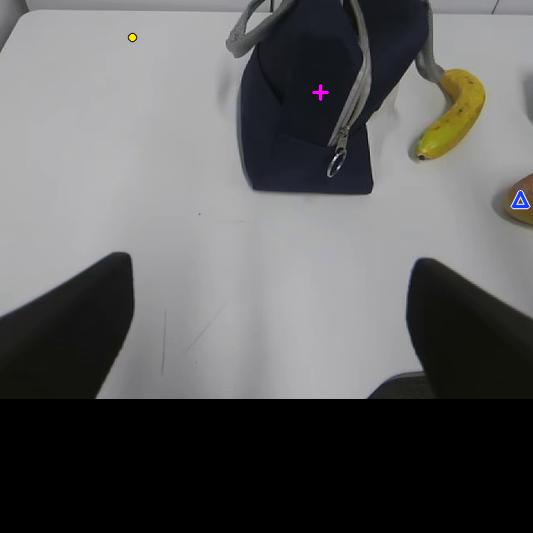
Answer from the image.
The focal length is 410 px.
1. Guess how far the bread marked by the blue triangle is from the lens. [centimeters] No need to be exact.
44
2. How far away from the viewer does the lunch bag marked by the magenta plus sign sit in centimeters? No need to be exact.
37
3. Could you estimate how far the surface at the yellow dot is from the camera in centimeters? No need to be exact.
64
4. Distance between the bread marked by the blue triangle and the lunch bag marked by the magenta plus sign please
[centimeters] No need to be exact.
25
